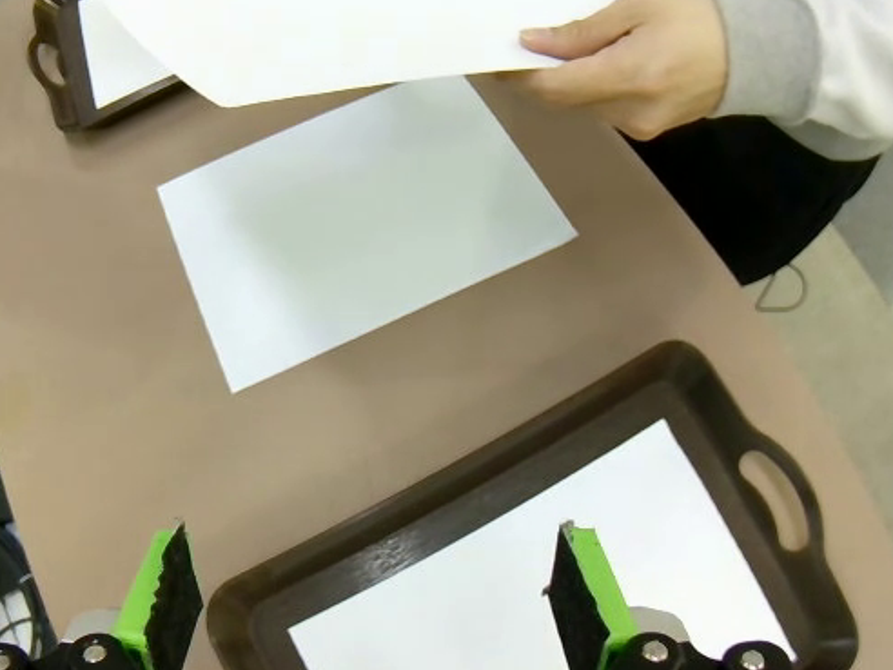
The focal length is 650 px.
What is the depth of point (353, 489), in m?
0.445
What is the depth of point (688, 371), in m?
0.432
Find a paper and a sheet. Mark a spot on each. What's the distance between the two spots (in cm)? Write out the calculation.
Paper: at (322, 233), depth ≈ 51.8 cm
Sheet: at (443, 660), depth ≈ 39.2 cm
Gap across the image ≈ 30.7 cm
Depth gap = 51.8 - 39.2 = 12.6 cm
Straight-line distance = √(gap across the image² + depth gap²) = √(30.7² + 12.6²) = 33.2 cm
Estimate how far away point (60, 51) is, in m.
0.626
